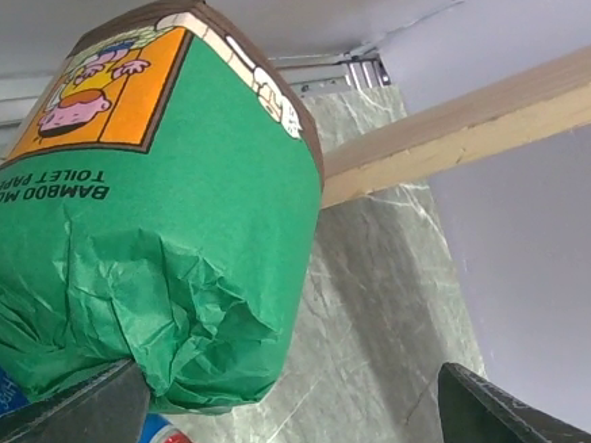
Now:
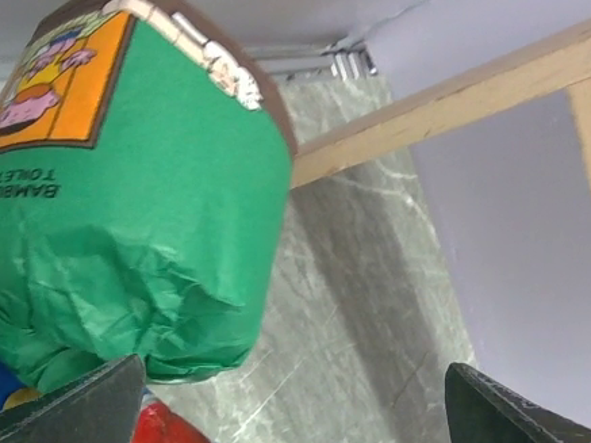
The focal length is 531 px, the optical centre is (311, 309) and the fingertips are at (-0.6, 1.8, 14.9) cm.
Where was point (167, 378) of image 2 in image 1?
[187, 406]
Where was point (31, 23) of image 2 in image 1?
[71, 39]
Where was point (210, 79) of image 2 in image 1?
[258, 102]
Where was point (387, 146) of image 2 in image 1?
[415, 173]
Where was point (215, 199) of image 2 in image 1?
[261, 219]
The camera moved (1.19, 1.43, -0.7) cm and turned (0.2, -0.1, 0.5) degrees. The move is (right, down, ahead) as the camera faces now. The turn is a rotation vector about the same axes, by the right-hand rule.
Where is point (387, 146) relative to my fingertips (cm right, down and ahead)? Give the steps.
Same point in image 1: (415, 173)
Lens distortion: small
Without the rotation = (415, 173) rotated by (-0.2, 0.1, -0.5) degrees = (415, 174)
Parallax in x = 415 - 387 = 28 px
Pixels from centre = 415 - 311 = 104 px
Depth = (focal length * move right - pixels from centre * move ahead) / parallax = (531 * 1.19 - 104 * (-0.7)) / 28 = (631.89 - (-72.8)) / 28 = 704.69 / 28 = 25.2 cm
Right of the camera = (x - centre x) * depth / focal length = (387 - 311) * 25.2 / 531 = 3.6 cm
Down from the camera = (y - centre y) * depth / focal length = (146 - 309) * 25.2 / 531 = -7.7 cm
Offset = (right, down, depth) - fingertips = (3.6, -7.7, 25.2) - (-0.6, 1.8, 14.9) = (4.2, -9.5, 10.3) cm
Would closing now pinch that exact spot? no
